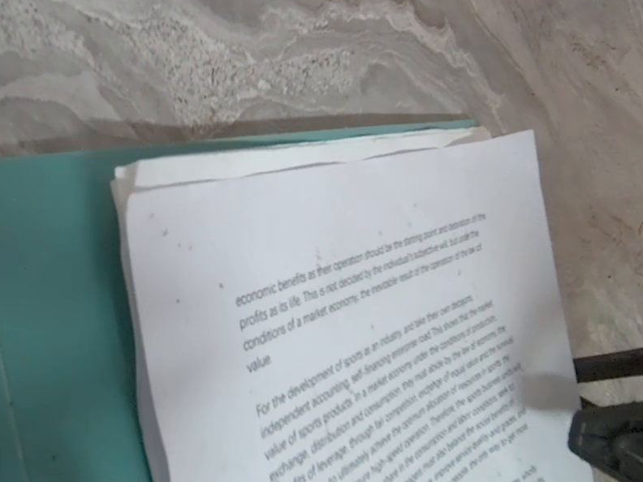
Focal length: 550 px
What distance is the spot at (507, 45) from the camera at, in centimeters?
32.8 centimeters, roughly.
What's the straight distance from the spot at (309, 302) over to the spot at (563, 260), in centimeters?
About 21.9 centimeters.
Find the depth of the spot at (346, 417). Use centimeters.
Somewhere near 17.0 centimeters.
